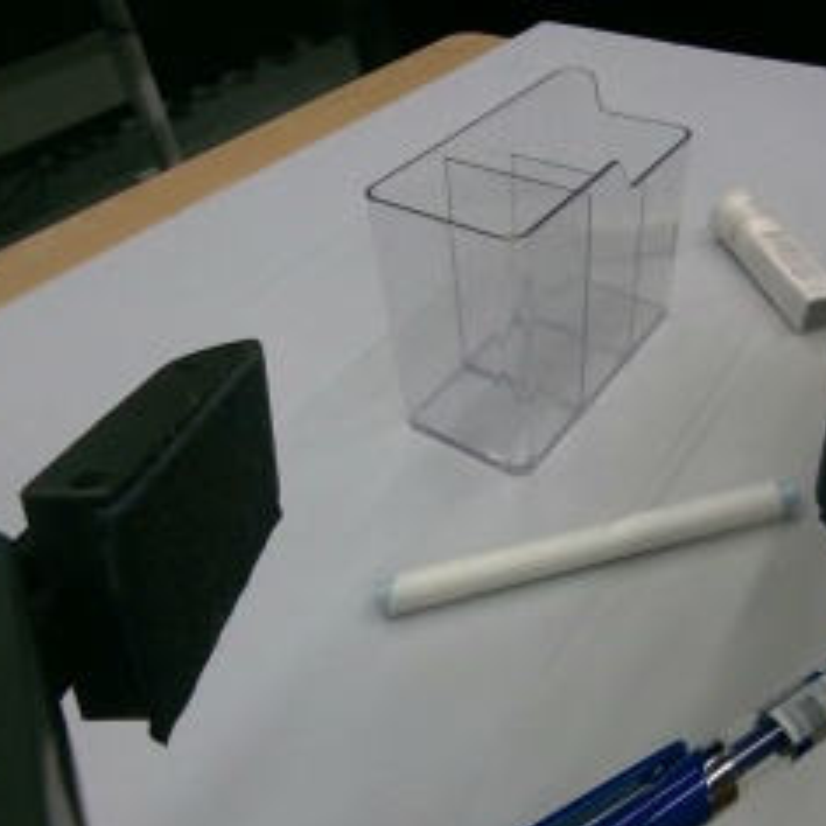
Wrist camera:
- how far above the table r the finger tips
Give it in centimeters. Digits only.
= 14.6
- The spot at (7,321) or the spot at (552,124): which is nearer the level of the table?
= spot at (7,321)
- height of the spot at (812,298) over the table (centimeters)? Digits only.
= 2.0
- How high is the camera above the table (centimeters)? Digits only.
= 21.8
